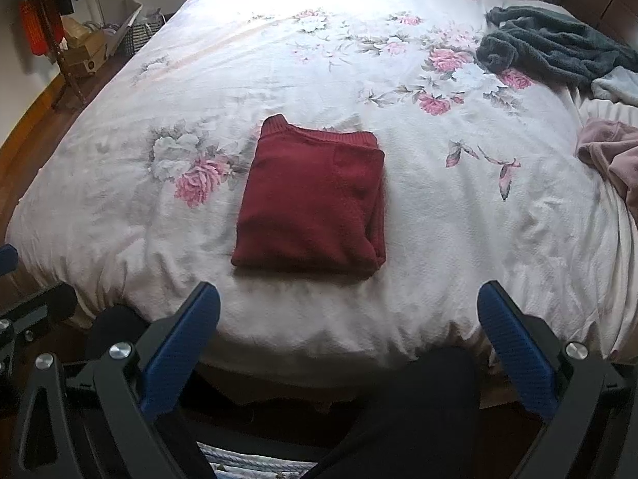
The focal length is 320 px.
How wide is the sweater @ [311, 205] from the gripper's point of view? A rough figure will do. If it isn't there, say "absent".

About 241 mm.

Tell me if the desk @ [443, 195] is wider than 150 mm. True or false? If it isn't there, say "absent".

absent

